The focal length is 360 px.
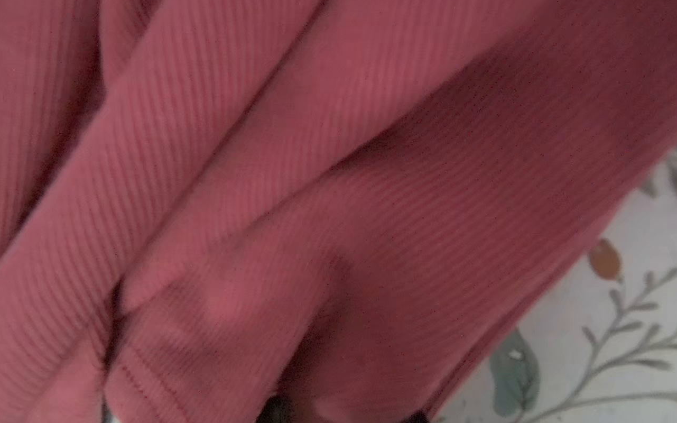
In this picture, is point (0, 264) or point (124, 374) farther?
point (124, 374)

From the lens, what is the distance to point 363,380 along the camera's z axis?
0.086 metres

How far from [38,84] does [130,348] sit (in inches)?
2.53

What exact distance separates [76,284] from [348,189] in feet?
0.200

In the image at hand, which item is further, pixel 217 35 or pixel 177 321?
pixel 177 321

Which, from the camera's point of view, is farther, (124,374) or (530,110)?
(124,374)

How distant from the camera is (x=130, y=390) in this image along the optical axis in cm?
9.9

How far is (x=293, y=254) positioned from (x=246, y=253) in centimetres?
1.2

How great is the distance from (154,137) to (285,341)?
53 millimetres

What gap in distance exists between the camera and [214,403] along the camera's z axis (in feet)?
0.304

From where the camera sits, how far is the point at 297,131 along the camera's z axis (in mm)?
72

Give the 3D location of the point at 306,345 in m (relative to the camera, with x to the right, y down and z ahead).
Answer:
(-0.008, 0.032, 0.090)

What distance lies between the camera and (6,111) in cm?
7.7

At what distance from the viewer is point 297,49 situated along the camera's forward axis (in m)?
0.069

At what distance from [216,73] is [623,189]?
3.22 inches

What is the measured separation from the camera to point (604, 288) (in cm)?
8.0

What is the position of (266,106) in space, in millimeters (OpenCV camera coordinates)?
(-15, -20, 73)

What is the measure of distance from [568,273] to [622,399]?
0.108 ft

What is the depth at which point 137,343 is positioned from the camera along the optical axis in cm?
9.6

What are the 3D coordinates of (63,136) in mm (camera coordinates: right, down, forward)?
(-64, -16, 83)

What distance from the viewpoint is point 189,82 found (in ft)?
0.213
